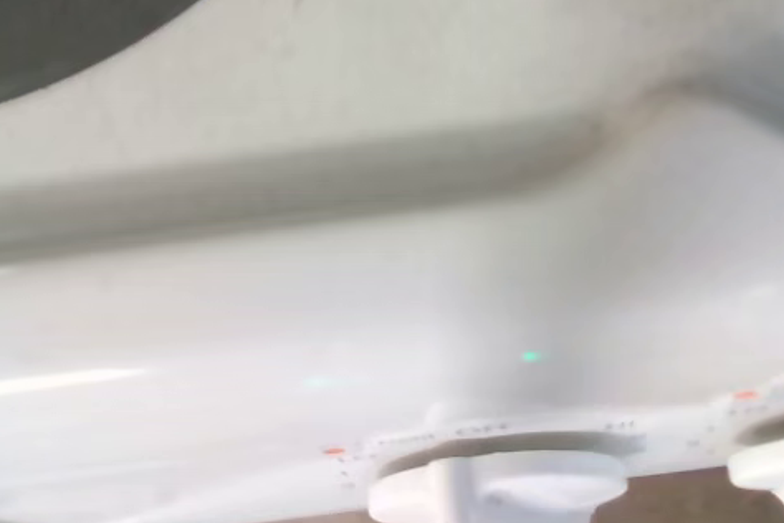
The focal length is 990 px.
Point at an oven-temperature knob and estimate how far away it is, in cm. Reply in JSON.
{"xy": [525, 503], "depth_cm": 18.1}
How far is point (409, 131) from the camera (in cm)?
14.7
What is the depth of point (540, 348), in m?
0.14
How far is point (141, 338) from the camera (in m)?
0.14
